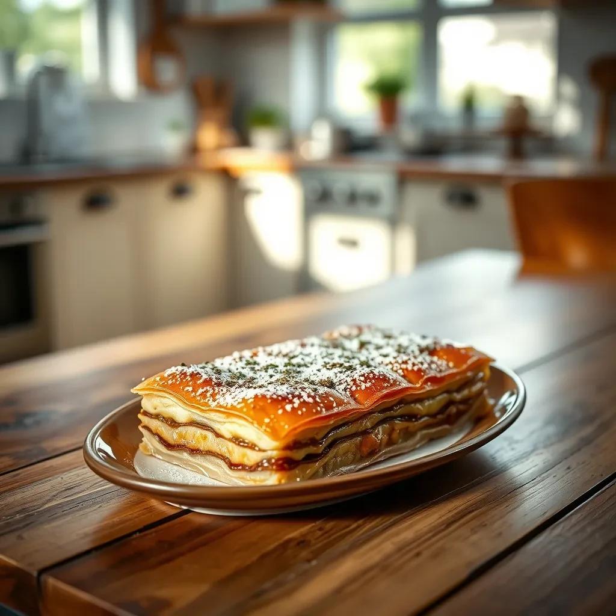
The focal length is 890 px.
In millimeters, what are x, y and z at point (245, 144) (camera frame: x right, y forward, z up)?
(-325, 4578, 843)

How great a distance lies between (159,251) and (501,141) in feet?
5.17

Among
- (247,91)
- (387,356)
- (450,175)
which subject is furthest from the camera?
(247,91)

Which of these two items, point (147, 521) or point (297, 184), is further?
point (297, 184)

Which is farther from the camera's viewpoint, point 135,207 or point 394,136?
point 394,136

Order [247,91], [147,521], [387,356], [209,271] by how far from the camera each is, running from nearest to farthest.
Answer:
[147,521] → [387,356] → [209,271] → [247,91]

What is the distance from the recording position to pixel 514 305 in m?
1.45

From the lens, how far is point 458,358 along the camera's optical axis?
85cm

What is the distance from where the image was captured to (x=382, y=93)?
157 inches

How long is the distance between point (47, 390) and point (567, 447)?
1.94ft

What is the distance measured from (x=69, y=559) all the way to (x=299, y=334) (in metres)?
0.67

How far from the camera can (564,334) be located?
130cm

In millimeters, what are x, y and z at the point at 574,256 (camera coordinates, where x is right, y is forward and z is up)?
(631, 2102, 122)

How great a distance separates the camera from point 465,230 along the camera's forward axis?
3.19m

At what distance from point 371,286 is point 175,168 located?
2052mm

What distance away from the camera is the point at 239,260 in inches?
154

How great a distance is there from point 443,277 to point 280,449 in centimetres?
107

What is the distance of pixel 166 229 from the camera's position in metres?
3.57

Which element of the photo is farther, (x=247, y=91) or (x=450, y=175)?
(x=247, y=91)

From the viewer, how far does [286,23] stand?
4277 millimetres

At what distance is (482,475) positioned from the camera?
776 millimetres

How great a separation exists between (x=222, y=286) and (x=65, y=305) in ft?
2.95

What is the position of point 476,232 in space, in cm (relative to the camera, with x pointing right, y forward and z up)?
(60, 317, 27)
